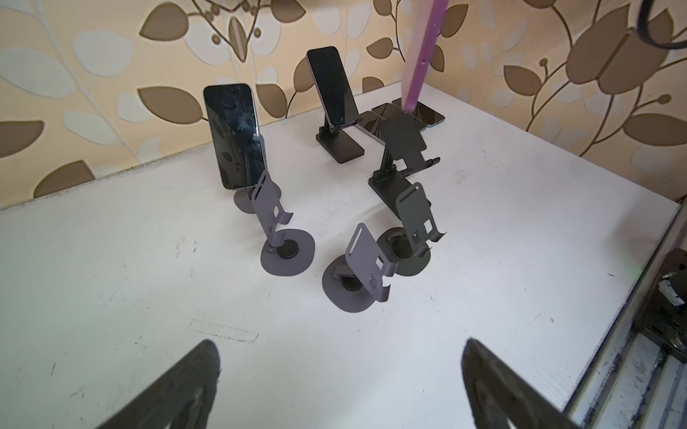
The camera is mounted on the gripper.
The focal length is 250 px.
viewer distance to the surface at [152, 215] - 43cm.
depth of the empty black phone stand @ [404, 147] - 40cm.
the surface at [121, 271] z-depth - 36cm.
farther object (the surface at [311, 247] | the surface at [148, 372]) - The surface at [311, 247].
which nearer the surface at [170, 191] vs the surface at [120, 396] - The surface at [120, 396].
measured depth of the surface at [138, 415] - 6cm.
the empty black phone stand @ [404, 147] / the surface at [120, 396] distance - 47cm.
